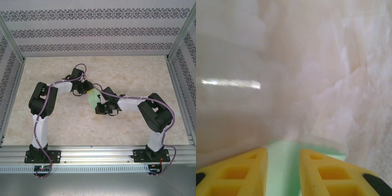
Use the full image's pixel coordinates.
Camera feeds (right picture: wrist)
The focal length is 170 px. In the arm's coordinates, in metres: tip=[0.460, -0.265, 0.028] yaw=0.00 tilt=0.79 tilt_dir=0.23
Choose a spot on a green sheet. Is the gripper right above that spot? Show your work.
Green sheet: pixel (282, 168)
Where the gripper would land: (275, 150)
Gap right in the picture ≈ 0.004 m
Gap up in the picture ≈ -0.015 m
Picture right, in the arm's axes = (cos(yaw), sin(yaw)) = (cos(0.00), sin(0.00)) = (1.000, 0.000)
Picture up, in the arm's axes = (-sin(yaw), cos(yaw)) = (0.000, 1.000)
Move = gap right × picture right + gap up × picture up = 0.004 × (1.000, 0.000) + (-0.015) × (0.000, 1.000) = (0.004, -0.015) m
New position = tip + move = (0.460, -0.265) + (0.004, -0.015) = (0.464, -0.280) m
Distance to move = √(0.004² + (-0.015)²) = 0.016 m
Lined up (within 0.02 m)? 0.016 < 0.02, so yes
